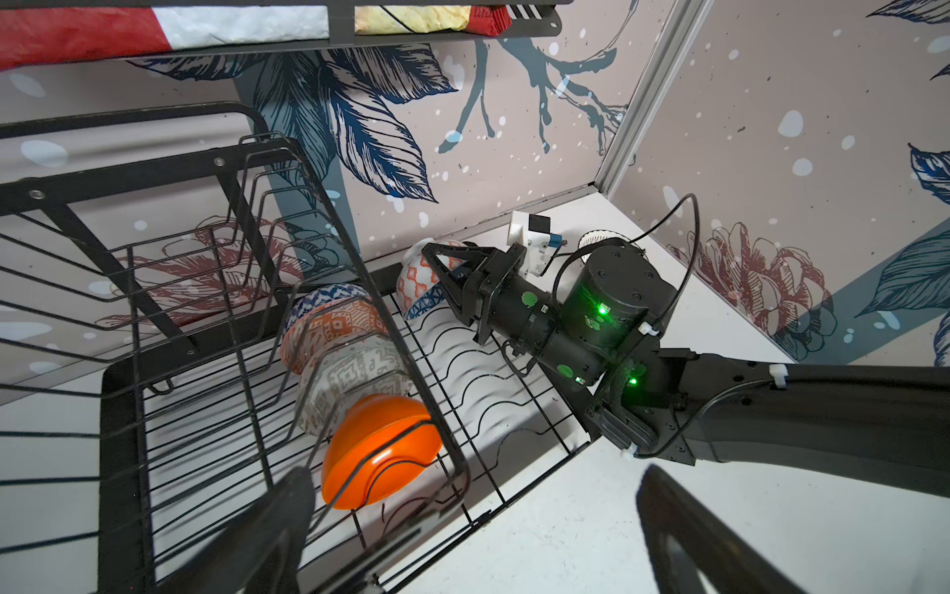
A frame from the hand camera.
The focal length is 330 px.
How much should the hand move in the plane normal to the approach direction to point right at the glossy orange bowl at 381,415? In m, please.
left by 0.074, down by 0.124

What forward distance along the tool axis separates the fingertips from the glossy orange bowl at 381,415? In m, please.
0.144

